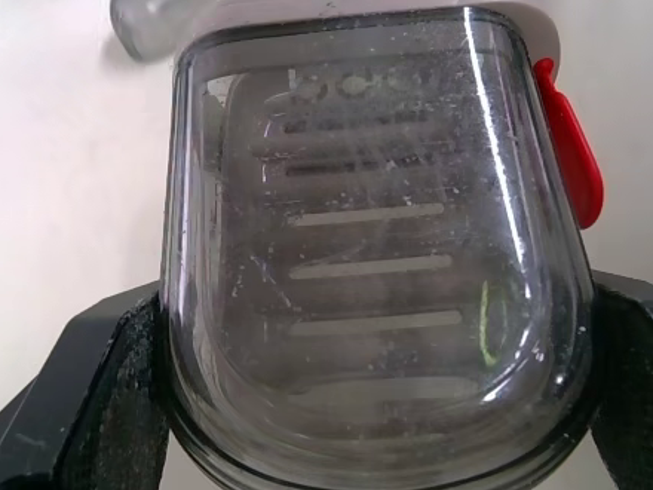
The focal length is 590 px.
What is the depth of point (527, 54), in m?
0.106
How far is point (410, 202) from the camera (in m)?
0.087
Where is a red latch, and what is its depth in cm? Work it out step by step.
Location: (576, 161)
Opposite edges: (543, 59), (596, 218)
Size in pixels = √((596 - 543)² + (218 - 59)²) = 168 px
True size ≈ 3.1 cm
Depth = focal length × true size / size in pixels = 590 × 3.1 / 168 = 10.9 cm
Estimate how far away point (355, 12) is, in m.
0.100
